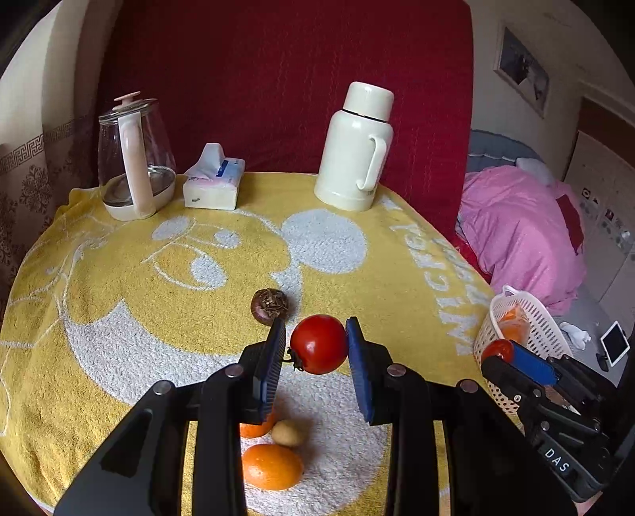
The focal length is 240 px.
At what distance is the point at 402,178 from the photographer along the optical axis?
1.00 meters

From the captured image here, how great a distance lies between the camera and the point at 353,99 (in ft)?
1.18

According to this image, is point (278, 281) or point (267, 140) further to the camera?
point (267, 140)

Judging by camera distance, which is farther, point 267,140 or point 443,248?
point 267,140

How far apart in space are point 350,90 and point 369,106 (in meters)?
0.05

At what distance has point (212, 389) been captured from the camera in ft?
0.22

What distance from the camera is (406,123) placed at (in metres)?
0.90

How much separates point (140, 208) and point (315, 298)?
0.29 metres

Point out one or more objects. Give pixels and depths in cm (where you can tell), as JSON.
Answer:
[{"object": "basket", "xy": [536, 322]}, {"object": "red tomato", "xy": [318, 343], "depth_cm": 10.9}]

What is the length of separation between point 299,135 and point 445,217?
855 millimetres

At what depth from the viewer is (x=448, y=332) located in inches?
10.89

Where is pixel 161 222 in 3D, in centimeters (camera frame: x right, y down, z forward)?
(-24.5, -6.4, 33.2)

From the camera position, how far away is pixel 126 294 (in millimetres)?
224

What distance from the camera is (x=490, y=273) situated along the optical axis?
997 mm

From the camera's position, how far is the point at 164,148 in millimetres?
335

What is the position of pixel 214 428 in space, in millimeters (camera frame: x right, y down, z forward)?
(-27, 45, 51)

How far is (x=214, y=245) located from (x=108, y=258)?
0.534 ft

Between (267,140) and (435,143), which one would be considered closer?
(267,140)
